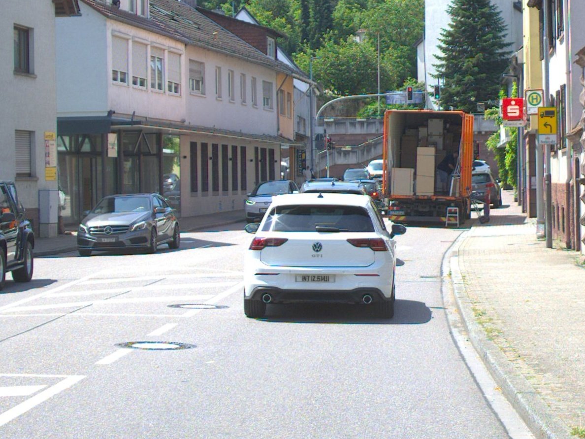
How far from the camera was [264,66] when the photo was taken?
78062 mm

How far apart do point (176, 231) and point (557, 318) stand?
899 inches

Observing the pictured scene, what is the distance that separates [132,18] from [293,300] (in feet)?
125

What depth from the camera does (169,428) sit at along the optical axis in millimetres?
10648

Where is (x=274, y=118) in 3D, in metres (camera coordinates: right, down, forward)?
(-0.87, -4.71, 79.80)

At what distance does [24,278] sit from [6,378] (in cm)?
1272

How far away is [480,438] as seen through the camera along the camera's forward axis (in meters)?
10.5

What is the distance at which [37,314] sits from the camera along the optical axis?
2020 cm

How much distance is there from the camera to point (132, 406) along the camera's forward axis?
11854 mm

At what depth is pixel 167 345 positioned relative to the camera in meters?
16.3

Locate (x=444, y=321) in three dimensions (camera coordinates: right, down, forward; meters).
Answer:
(1.75, 1.17, 19.41)

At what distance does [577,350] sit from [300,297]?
4572 millimetres

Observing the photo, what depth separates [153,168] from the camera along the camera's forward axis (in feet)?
196

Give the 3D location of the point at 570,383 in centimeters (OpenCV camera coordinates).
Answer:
(207, 121, 1249)

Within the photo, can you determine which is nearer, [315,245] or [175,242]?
[315,245]

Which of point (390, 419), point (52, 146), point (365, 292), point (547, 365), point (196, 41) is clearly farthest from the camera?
point (196, 41)

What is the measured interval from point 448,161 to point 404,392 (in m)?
44.3

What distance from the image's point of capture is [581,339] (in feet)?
52.0

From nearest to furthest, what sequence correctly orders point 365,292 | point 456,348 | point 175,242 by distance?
point 456,348 < point 365,292 < point 175,242

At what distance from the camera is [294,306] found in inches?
755

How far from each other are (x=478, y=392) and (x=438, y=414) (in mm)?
1183

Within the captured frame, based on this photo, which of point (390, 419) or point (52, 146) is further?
point (52, 146)

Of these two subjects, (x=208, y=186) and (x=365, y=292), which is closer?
(x=365, y=292)
